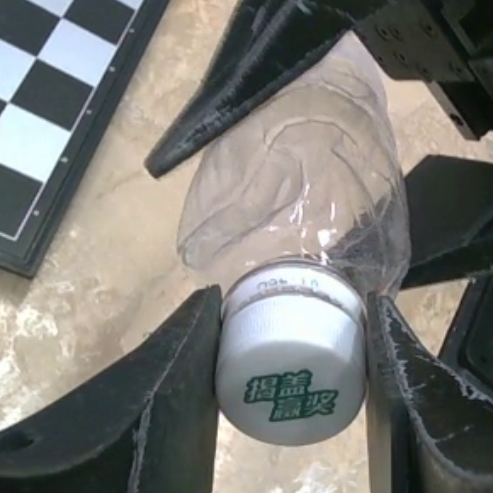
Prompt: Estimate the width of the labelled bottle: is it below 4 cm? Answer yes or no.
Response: No.

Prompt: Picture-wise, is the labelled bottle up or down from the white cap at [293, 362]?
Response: Up.

